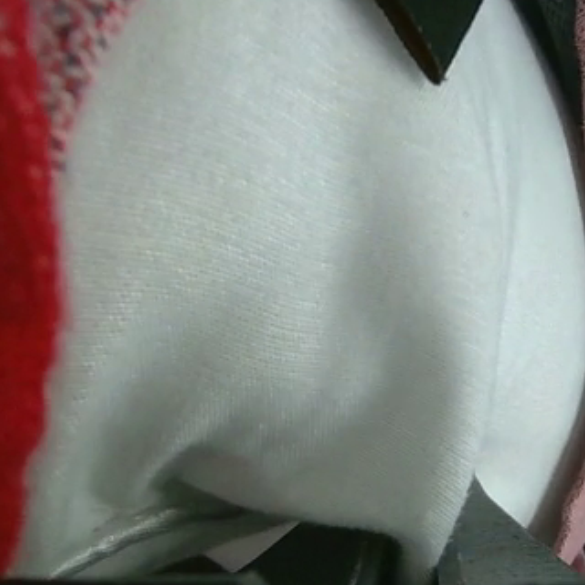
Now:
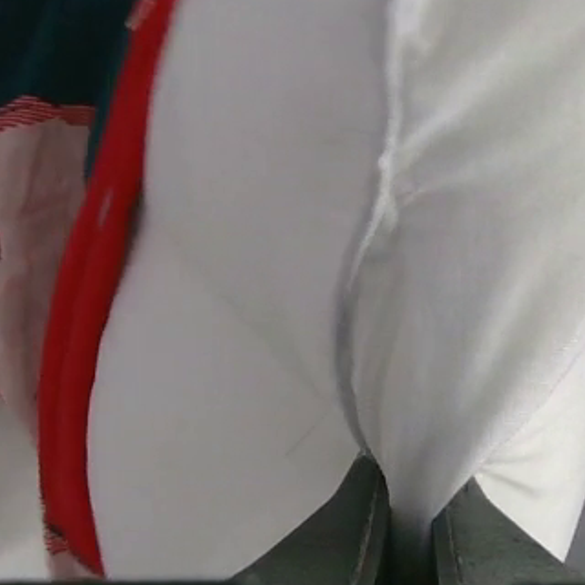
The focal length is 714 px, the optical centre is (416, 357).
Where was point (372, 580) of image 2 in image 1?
on the gripper
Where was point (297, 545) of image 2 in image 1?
on the gripper
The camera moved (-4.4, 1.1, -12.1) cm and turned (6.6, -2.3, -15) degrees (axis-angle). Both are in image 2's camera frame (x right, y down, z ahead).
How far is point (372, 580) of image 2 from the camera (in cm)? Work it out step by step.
In image 1: it moves with the camera, so can't triangulate
Estimated depth ≈ 7.5 cm
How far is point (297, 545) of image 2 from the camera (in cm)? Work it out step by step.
In image 1: it moves with the camera, so can't triangulate
Estimated depth ≈ 8.6 cm
